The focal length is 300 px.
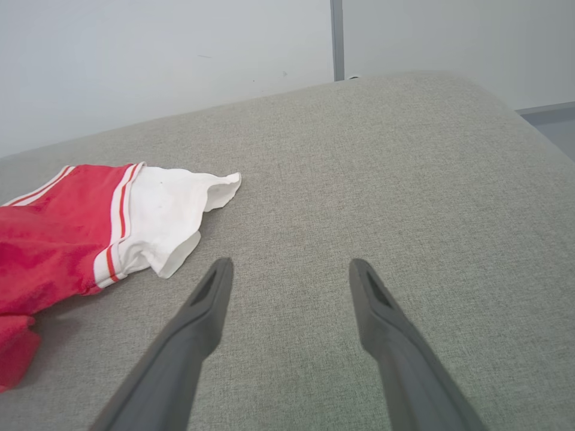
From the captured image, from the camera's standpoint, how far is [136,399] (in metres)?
0.059

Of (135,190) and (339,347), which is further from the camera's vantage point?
(135,190)

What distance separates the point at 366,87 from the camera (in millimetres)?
407

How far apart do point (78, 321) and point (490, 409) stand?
0.913ft

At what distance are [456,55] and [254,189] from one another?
2.336 ft

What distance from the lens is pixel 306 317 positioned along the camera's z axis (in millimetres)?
202

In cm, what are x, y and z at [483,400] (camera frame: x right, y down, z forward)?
(10.8, 10.2, 15.9)

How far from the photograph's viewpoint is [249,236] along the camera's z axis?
0.814ft

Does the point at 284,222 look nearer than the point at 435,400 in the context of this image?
No

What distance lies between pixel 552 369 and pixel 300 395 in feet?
0.480

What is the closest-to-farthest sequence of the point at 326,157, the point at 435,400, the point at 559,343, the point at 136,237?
the point at 435,400 → the point at 559,343 → the point at 136,237 → the point at 326,157

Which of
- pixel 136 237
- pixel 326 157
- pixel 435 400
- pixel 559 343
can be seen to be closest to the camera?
pixel 435 400

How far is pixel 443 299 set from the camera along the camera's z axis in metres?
0.197

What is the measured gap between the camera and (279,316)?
20.4 centimetres

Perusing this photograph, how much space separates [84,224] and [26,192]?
0.485 feet

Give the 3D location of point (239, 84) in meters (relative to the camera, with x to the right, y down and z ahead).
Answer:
(-0.099, -0.270, 0.608)

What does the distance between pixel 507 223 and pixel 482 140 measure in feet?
0.374

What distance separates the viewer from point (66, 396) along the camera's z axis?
191mm

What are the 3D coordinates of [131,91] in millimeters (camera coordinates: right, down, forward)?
(-311, -248, 582)

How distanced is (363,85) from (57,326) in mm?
433

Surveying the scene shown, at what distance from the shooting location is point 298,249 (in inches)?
9.24

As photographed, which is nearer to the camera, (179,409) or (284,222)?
(179,409)

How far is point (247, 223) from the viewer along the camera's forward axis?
0.257 m
